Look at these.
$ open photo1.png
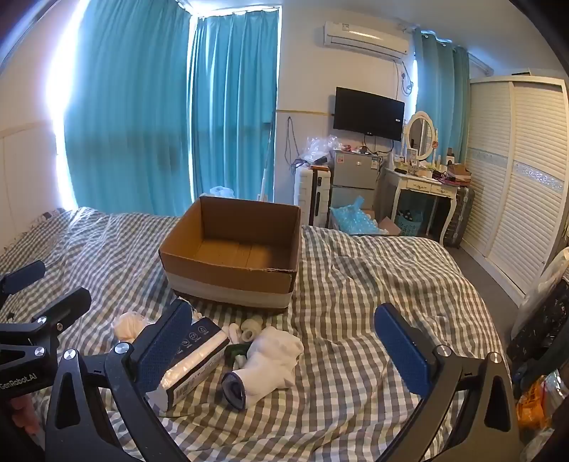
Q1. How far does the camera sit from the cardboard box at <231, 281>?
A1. 30.7 centimetres

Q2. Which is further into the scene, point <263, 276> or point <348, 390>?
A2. point <263, 276>

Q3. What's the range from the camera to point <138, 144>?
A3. 121.8 centimetres

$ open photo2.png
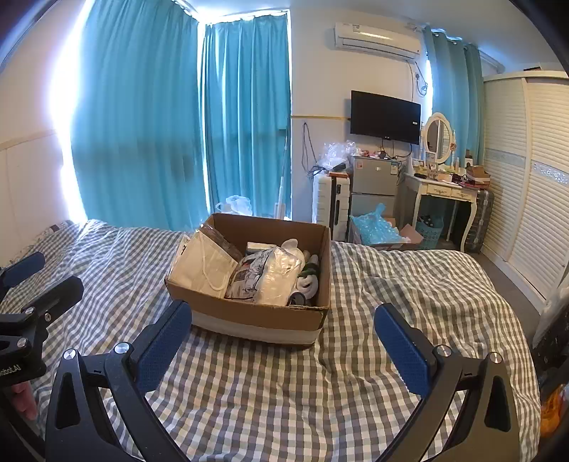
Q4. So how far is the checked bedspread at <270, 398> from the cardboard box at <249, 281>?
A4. 16.0 centimetres

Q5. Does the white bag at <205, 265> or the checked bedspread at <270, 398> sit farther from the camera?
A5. the white bag

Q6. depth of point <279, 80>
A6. 172.7 centimetres

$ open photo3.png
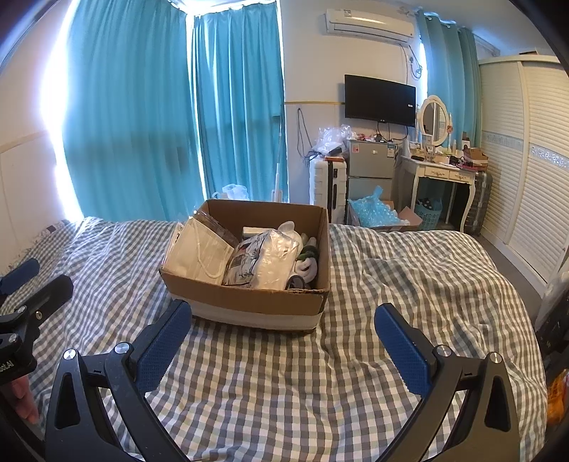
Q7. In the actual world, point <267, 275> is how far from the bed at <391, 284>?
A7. 22.1 centimetres

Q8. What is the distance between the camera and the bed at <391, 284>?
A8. 33.5 centimetres

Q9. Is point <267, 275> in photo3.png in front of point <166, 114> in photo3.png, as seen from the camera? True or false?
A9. true

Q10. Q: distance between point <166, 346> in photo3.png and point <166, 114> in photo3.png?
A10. 191.6 centimetres

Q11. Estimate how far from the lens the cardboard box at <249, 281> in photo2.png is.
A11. 26.8 centimetres

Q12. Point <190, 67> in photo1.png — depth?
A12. 155.9 centimetres

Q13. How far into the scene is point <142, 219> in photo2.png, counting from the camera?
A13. 128.3 centimetres

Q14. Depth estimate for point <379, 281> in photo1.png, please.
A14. 37.4 centimetres

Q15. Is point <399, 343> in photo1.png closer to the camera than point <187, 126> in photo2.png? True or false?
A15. true

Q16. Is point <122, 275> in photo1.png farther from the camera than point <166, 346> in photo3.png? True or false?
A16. true

